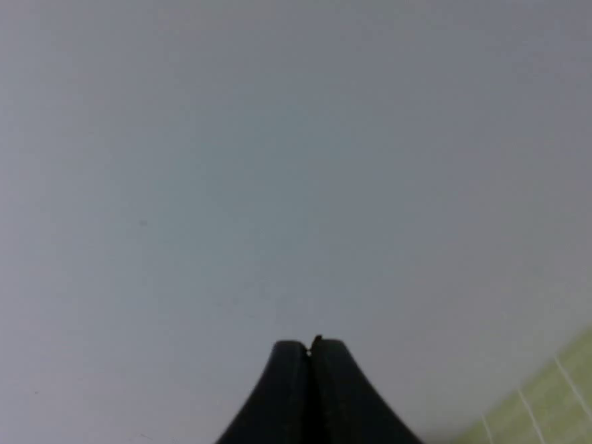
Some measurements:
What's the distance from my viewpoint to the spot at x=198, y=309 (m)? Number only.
0.474
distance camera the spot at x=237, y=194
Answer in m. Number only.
0.420
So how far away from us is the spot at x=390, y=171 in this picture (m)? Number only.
0.417
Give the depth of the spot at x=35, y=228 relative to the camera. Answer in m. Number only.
0.425
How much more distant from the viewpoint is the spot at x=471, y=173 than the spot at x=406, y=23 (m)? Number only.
0.062
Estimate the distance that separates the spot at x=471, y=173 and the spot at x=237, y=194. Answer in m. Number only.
0.162
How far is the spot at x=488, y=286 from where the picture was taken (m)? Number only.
0.478
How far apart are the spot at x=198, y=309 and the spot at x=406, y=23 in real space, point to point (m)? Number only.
0.259
